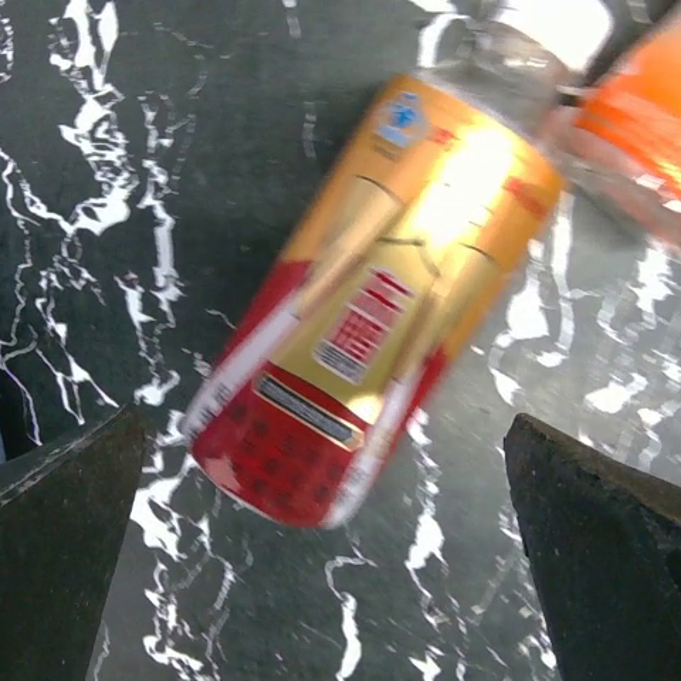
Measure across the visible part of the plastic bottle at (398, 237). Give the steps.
Real size ≈ 6.3 cm
Endpoints: (321, 190), (495, 298)
Size in the image = sqrt((495 - 321)^2 + (298 - 190)^2) = 205 px
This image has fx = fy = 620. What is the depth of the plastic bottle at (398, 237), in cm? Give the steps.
Depth = focal length * real size / size in the image = 620 * 6.3 / 205 = 19.1 cm
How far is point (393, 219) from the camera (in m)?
0.174
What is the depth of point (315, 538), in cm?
27.9
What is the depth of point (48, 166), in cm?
24.3
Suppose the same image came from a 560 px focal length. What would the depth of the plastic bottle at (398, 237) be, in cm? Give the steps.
Depth = focal length * real size / size in the image = 560 * 6.3 / 205 = 17.2 cm
